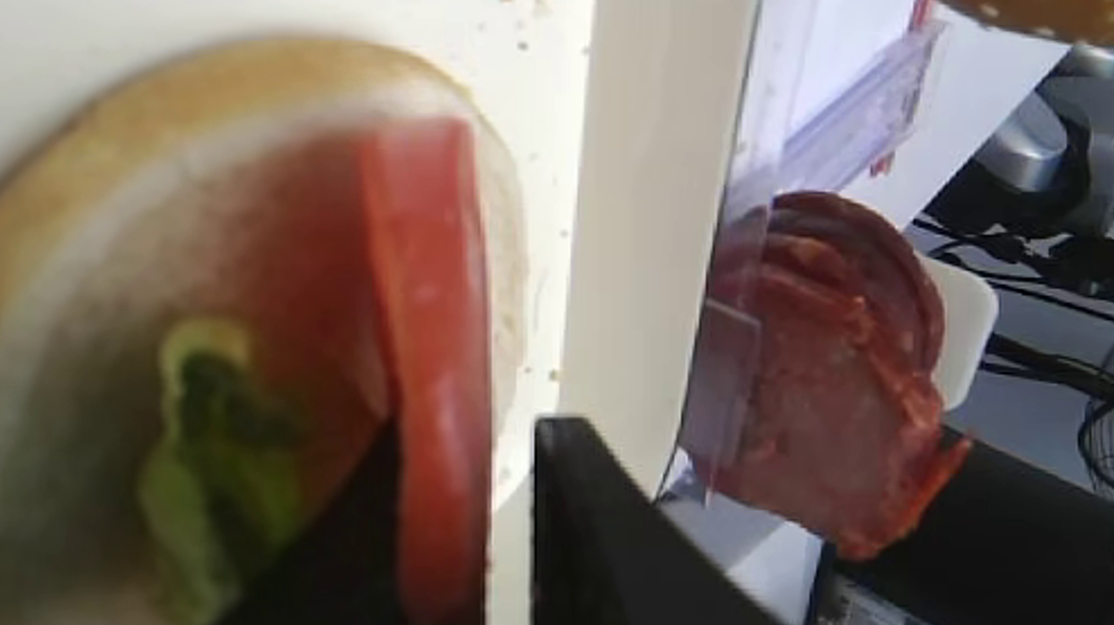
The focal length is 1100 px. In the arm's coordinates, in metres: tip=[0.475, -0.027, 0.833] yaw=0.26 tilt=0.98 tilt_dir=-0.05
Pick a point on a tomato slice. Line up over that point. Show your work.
Tomato slice: at (429, 364)
Going straight down, the gripper lands at: (234, 359)
Gap right in the image ≈ -0.011 m (measured parallel to the ground, though from here the point appears right of the landing spot)
Gap up in the image ≈ 0.028 m
Image right, in the arm's axes = (cos(yaw), sin(yaw)) = (cos(0.26), sin(0.26)) = (0.966, 0.257)
Image up, in the arm's axes = (-sin(yaw), cos(yaw)) = (-0.257, 0.966)
Move = gap right × image right + gap up × image up = -0.011 × (0.966, 0.257) + 0.028 × (-0.257, 0.966) = (-0.018, 0.024) m
Goal = tip + move = (0.475, -0.027) + (-0.018, 0.024) = (0.457, -0.003) m
Length of the move = √((-0.018)² + 0.024²) = 0.030 m
Lined up already (within 0.02 m)? 0.030 ≥ 0.02, so no
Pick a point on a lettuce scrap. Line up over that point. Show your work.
Lettuce scrap: at (222, 474)
Going straight down, the gripper lands at: (234, 359)
Gap right in the image ≈ -0.018 m
Gap up in the image ≈ 0.006 m (measured parallel to the ground, though from here the point appears below the landing spot)
Image right, in the arm's axes = (cos(yaw), sin(yaw)) = (cos(0.26), sin(0.26)) = (0.966, 0.257)
Image up, in the arm's axes = (-sin(yaw), cos(yaw)) = (-0.257, 0.966)
Move = gap right × image right + gap up × image up = -0.018 × (0.966, 0.257) + 0.006 × (-0.257, 0.966) = (-0.019, 0.001) m
Goal = tip + move = (0.475, -0.027) + (-0.019, 0.001) = (0.456, -0.026) m
Length of the move = √((-0.019)² + 0.001²) = 0.019 m
Lined up already (within 0.02 m)? 0.019 < 0.02, so yes
